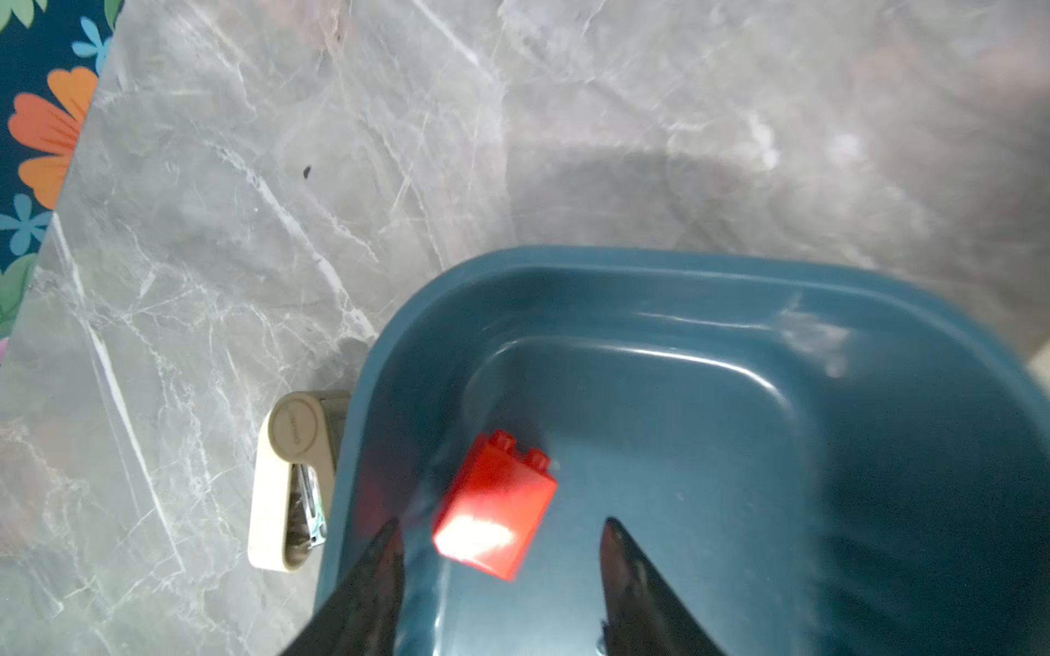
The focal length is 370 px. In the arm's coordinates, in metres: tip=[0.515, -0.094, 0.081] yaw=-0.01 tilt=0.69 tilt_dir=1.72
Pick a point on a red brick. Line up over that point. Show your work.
Red brick: pixel (493, 507)
Where the gripper would land: (521, 508)
Gap right in the picture ≈ -0.009 m
Gap up in the picture ≈ 0.001 m
Picture right, in the arm's axes = (cos(yaw), sin(yaw)) = (cos(-0.01), sin(-0.01)) = (1.000, -0.010)
Picture up, in the arm's axes = (-sin(yaw), cos(yaw)) = (0.010, 1.000)
Move = gap right × picture right + gap up × picture up = -0.009 × (1.000, -0.010) + 0.001 × (0.010, 1.000) = (-0.009, 0.001) m
New position = tip + move = (0.515, -0.094) + (-0.009, 0.001) = (0.506, -0.093) m
Distance to move = √((-0.009)² + 0.001²) = 0.009 m
Already lined up (within 0.02 m)? 0.009 < 0.02, so yes
